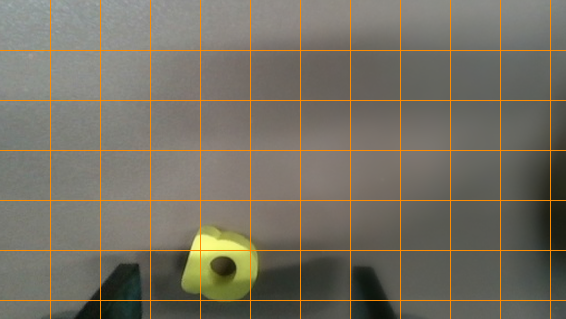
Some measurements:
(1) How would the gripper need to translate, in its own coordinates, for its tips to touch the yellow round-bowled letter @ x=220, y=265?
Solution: 1.0 centimetres to the left, 0.8 centimetres up, 0.3 centimetres back
